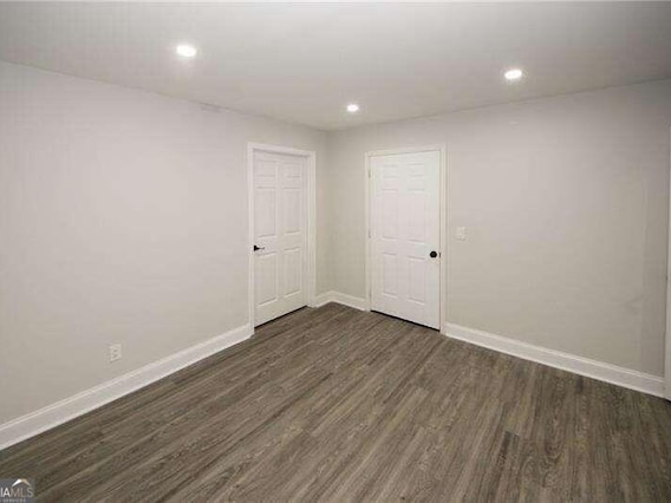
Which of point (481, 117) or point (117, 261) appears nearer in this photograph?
point (117, 261)

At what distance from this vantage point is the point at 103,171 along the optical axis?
8.54 feet

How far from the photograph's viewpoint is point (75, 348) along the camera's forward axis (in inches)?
99.9

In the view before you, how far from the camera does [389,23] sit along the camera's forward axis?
1758 millimetres

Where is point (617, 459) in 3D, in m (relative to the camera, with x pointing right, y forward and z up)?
(1.72, 2.03, -1.27)

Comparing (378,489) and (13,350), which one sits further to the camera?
(13,350)

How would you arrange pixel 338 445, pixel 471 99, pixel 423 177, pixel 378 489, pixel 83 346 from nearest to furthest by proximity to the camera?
1. pixel 378 489
2. pixel 338 445
3. pixel 83 346
4. pixel 471 99
5. pixel 423 177

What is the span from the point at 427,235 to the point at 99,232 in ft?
10.4

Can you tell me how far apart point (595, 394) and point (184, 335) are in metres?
3.60

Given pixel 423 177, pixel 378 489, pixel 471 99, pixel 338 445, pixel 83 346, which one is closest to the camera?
pixel 378 489

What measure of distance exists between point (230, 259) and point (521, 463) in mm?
3002

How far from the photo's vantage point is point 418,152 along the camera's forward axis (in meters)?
3.90

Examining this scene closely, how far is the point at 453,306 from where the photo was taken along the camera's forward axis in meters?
3.80

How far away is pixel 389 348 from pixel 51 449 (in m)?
2.76

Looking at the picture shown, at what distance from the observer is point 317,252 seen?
4.78m

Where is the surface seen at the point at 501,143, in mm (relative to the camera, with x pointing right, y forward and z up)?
(1644, 3315, 1068)

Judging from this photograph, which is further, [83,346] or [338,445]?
[83,346]

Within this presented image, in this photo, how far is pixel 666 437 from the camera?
2.20 meters

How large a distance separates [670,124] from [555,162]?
2.48 feet

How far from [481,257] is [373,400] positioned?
1889 millimetres

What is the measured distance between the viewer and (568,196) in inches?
118

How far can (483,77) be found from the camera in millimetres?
2524

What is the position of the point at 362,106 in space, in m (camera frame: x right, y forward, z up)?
(0.27, 3.35, 1.44)
